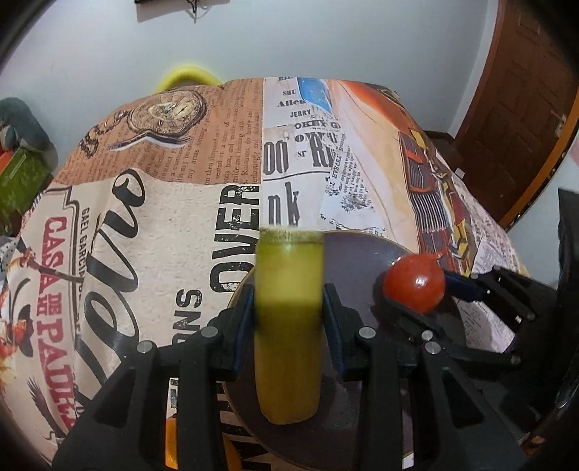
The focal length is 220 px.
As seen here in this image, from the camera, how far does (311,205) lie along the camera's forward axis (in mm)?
221

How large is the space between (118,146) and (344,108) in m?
0.333

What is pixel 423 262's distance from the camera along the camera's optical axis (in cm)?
14.4

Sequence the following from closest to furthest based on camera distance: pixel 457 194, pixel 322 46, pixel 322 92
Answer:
pixel 457 194
pixel 322 92
pixel 322 46

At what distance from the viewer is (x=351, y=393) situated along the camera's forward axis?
0.397 feet

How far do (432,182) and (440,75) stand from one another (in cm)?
161.1

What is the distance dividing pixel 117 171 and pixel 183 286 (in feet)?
0.554

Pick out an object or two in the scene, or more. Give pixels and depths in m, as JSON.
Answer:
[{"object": "firmer yellow-green fruit", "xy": [288, 319], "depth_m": 0.099}]

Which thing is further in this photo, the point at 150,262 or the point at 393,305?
the point at 150,262

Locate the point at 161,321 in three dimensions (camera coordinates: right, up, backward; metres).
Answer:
(-0.101, -0.069, -0.145)

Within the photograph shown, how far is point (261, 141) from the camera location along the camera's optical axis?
0.891 feet

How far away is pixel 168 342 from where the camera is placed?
136 millimetres

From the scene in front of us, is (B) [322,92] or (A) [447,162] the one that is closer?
(B) [322,92]

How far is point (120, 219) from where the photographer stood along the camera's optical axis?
16.5 cm

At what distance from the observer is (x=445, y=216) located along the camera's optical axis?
9.02 inches

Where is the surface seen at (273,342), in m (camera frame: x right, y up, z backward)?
(-0.008, -0.053, -0.098)

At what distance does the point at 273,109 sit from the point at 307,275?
0.290 metres

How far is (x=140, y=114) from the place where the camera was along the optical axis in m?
0.241
